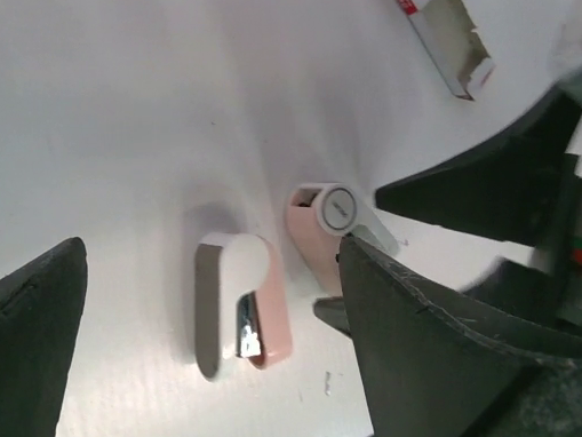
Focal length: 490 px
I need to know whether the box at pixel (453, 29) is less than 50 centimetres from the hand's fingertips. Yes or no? Yes.
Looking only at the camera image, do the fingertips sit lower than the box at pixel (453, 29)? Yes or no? Yes.
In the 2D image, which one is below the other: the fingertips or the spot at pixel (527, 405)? The spot at pixel (527, 405).
